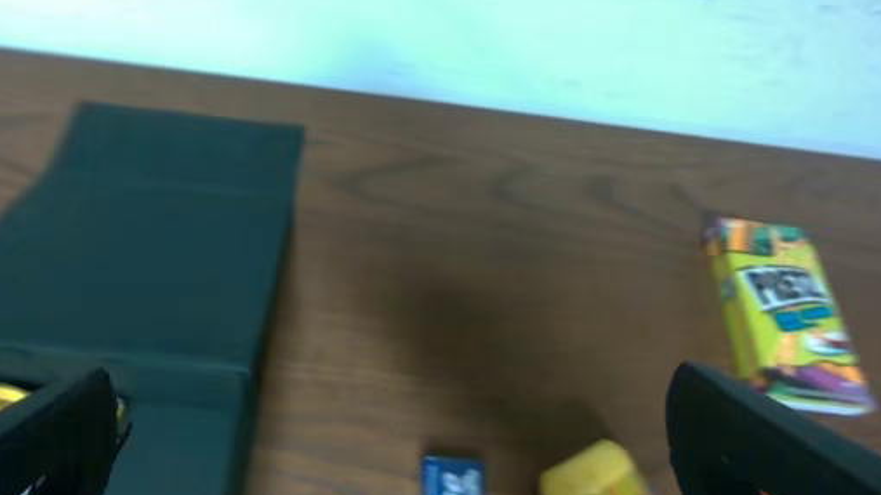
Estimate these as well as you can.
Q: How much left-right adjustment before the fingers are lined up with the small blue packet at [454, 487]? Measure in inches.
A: right 1.7
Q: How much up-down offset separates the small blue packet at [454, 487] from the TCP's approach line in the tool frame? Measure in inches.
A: down 8.9
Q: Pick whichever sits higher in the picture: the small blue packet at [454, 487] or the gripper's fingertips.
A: the gripper's fingertips
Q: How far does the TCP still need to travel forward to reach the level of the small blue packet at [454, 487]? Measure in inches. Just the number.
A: 6.6
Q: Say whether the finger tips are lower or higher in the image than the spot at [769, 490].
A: higher
